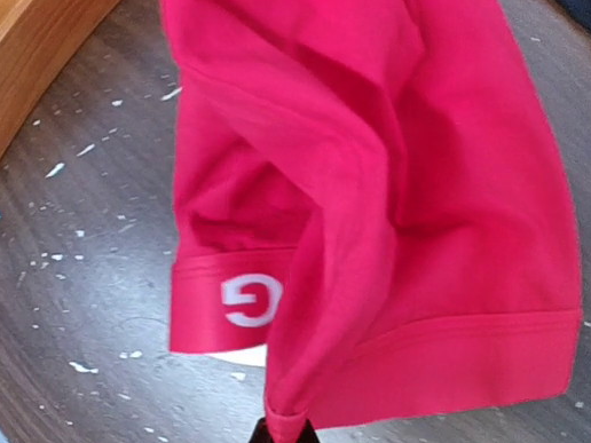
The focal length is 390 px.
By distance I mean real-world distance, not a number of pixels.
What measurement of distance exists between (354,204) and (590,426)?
0.169m

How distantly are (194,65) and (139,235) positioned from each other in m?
0.093

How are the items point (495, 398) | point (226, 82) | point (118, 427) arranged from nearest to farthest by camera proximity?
point (226, 82), point (495, 398), point (118, 427)

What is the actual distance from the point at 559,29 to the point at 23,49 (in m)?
0.284

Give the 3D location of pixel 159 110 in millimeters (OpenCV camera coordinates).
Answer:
(-66, -54, 177)

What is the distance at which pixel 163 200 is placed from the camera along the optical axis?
17.2cm

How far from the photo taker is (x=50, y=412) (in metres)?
0.168

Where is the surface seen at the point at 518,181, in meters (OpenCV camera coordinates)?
(0.091, -0.016, 0.140)

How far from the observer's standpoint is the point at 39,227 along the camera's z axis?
0.179m

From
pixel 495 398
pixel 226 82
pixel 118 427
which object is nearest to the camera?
pixel 226 82

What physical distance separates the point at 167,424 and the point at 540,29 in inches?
10.76

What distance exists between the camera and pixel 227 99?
0.372 ft

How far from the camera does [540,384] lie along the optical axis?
13.5cm

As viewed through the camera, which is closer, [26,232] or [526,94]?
[526,94]

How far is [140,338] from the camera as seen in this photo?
0.166 metres

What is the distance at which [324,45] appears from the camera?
118 millimetres

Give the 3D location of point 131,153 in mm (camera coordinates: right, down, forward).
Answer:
(-80, -33, 176)

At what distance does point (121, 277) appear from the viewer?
170 millimetres

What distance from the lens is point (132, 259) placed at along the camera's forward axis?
6.72 inches

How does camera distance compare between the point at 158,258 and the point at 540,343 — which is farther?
the point at 158,258

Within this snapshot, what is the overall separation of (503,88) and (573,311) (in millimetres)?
101

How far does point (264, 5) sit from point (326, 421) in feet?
0.474
